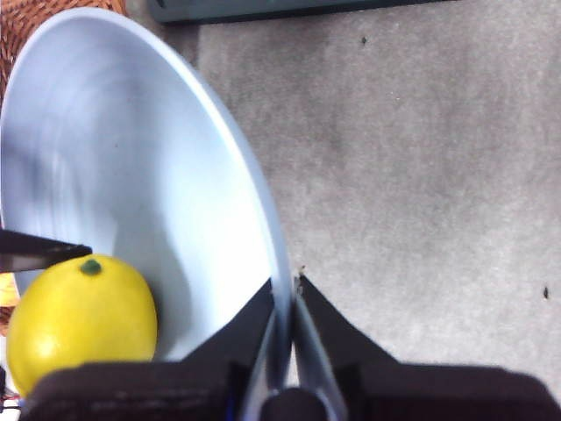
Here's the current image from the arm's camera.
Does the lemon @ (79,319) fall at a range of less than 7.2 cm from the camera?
No.

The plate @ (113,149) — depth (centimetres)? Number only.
19.4

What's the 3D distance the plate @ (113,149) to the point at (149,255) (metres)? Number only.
0.055

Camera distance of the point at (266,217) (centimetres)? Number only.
10.7

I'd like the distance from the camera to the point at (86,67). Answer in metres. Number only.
0.172

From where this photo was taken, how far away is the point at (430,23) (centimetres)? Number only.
21.7

